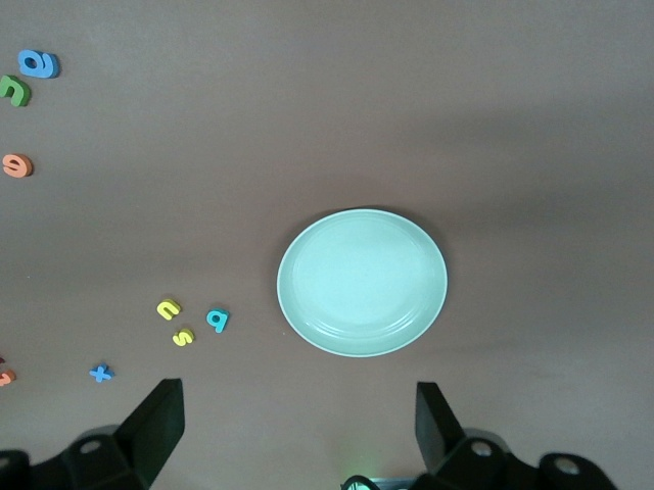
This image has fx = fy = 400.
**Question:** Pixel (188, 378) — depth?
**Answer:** 561 mm

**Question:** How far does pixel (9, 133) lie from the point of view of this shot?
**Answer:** 423 mm

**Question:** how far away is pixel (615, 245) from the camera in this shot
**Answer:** 458 mm

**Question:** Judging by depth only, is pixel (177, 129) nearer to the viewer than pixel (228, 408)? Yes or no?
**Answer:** yes

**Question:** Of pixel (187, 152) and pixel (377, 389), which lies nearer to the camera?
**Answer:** pixel (187, 152)

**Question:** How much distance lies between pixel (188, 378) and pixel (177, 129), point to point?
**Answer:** 346 mm

